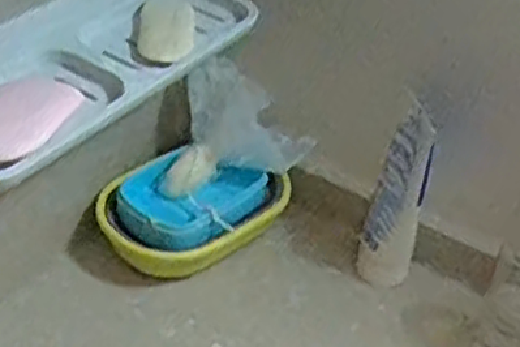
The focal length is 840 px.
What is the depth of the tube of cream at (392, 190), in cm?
59.9
